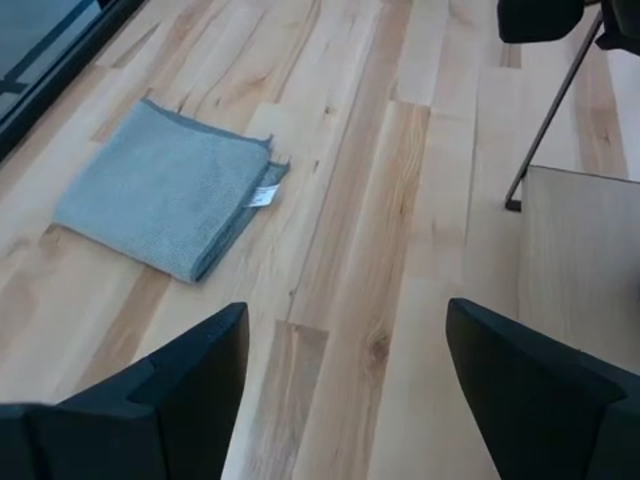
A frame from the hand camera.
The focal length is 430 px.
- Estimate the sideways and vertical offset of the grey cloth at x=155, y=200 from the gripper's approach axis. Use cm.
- 14.0 centimetres to the left, then 3.6 centimetres down.
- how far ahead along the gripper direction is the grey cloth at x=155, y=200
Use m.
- 0.265 metres.
